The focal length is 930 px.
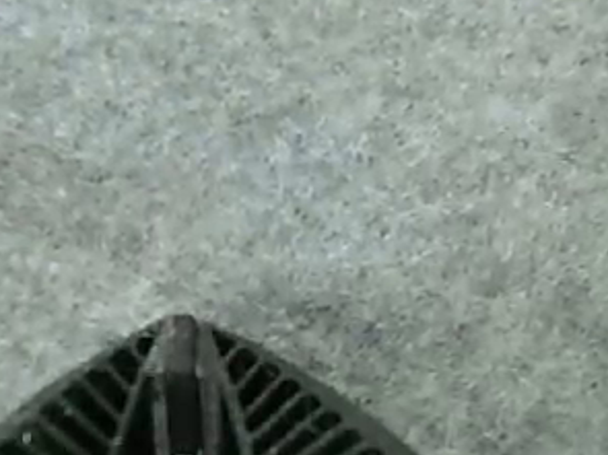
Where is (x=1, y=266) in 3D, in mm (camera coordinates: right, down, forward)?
(-46, 6, 139)

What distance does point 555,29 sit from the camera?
0.154 m

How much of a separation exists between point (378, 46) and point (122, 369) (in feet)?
0.215

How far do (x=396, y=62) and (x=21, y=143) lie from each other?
0.196 feet

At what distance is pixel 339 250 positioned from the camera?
147 millimetres

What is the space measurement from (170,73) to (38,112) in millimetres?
21

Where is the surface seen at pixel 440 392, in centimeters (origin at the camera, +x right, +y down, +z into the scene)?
(2.1, 2.6, 15.0)

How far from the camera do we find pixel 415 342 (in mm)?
149

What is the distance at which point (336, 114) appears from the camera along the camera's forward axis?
14.8 centimetres

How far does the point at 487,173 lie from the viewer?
0.497 feet

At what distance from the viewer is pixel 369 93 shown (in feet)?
0.487

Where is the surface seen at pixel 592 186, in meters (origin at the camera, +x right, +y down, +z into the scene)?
(0.046, -0.007, 0.154)

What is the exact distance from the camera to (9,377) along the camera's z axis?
0.139 metres

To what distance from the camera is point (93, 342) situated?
0.141 m

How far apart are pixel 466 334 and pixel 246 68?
0.054 m

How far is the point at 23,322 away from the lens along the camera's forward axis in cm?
13.9

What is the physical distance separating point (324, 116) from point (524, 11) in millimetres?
37
